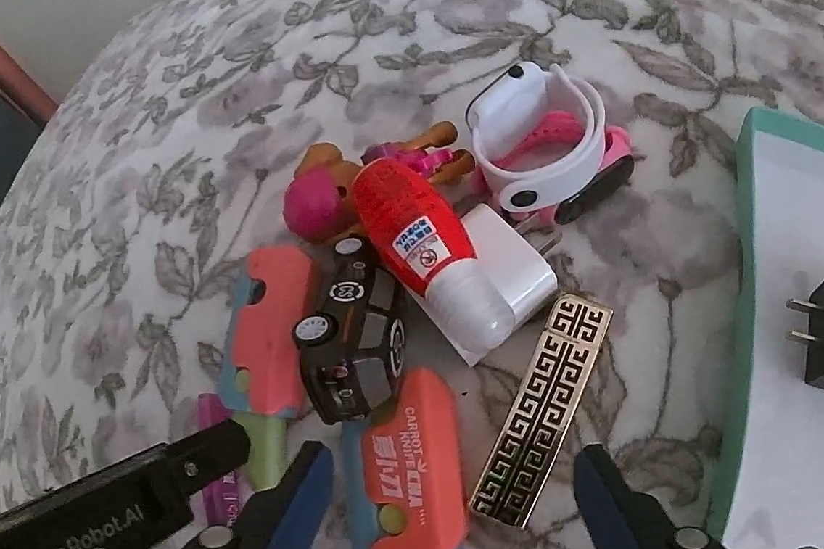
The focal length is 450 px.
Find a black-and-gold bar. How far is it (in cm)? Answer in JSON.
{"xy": [543, 415], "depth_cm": 13.9}
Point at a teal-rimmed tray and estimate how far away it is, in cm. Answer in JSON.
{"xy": [804, 139], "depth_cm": 13.3}
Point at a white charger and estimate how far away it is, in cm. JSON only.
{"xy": [514, 270], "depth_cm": 14.4}
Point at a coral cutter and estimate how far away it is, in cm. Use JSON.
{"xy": [416, 473], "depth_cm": 13.6}
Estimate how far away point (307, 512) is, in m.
0.09
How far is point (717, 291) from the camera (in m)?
0.15
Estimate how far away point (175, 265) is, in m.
0.22
